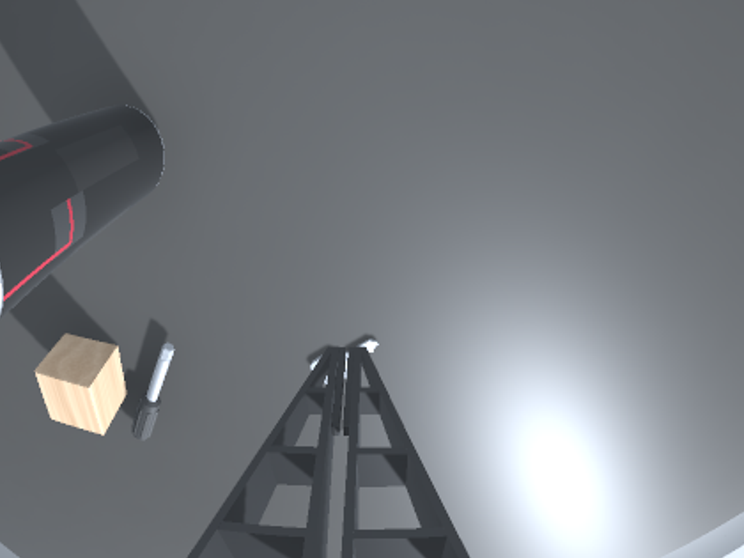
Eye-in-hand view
Looking at this frame, how far are the fingertips from the can? Looks like 4.5 inches.
Which way, and how far, should the hand shift sideways to be centered on the cube? 6.5 inches left or so.
Shift needed to aim at the screwdriver near (151, 397), excluding any forward motion? The move is 5.5 inches left and 4.2 inches down.
For alignment with the spot at (684, 55), is a left correction of the hand required? (Y/N) N
Along the gripper's pointing direction, would the cube lie beyond a 3 inches advance? (Y/N) N
Looking down from my wrist, is the spot at (9, 121) off to my left? (Y/N) Y
